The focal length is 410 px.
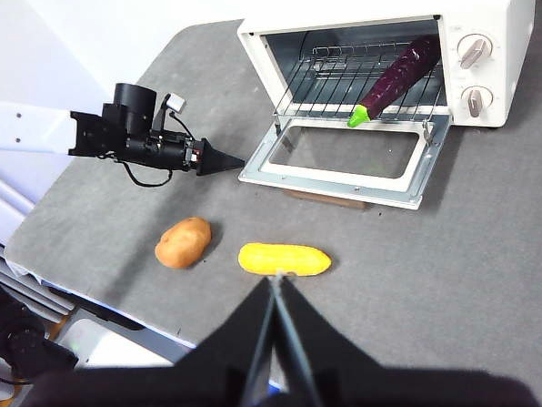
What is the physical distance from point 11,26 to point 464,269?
1512 mm

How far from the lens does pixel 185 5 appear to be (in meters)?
1.12

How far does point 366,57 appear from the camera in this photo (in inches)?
27.64

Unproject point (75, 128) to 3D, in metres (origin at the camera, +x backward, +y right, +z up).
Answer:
(-0.556, -0.262, 0.100)

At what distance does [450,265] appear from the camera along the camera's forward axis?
48.9cm

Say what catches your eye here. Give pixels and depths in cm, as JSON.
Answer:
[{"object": "eggplant", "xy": [396, 76], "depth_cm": 54.5}]

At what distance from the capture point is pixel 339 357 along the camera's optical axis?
3.23 inches

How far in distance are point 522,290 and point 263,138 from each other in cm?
43.8

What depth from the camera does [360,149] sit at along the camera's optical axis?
2.148ft

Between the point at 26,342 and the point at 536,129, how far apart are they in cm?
74.9

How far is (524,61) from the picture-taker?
62.3cm

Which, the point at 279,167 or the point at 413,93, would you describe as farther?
the point at 279,167

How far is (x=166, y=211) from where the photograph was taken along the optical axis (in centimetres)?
75.2

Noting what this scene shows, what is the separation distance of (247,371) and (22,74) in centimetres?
163.5

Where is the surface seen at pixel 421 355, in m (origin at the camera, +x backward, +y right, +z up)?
(-0.444, 0.164, -0.165)

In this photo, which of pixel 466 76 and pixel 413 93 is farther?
pixel 413 93

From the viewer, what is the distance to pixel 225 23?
43.28 inches

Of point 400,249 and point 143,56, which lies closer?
point 400,249
